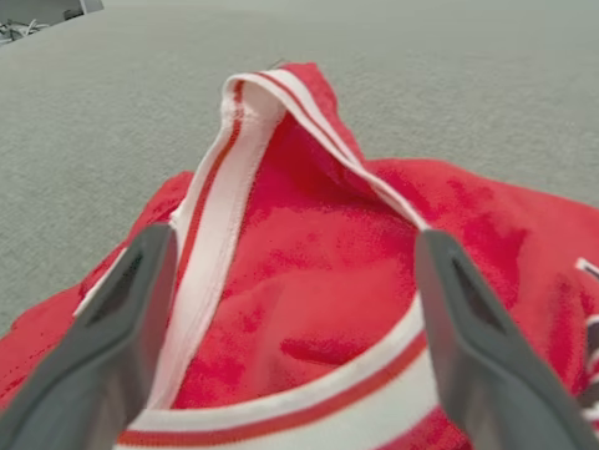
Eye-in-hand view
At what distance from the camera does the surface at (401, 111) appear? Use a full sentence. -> The distance from the camera to the surface at (401, 111) is 12.7 in.
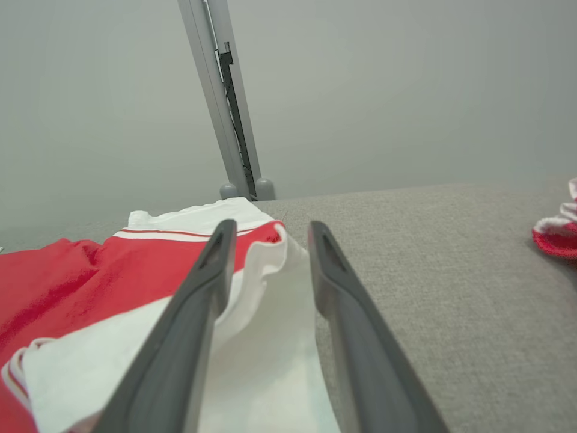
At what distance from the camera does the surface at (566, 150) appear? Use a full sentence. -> The distance from the camera to the surface at (566, 150) is 21.9 in.
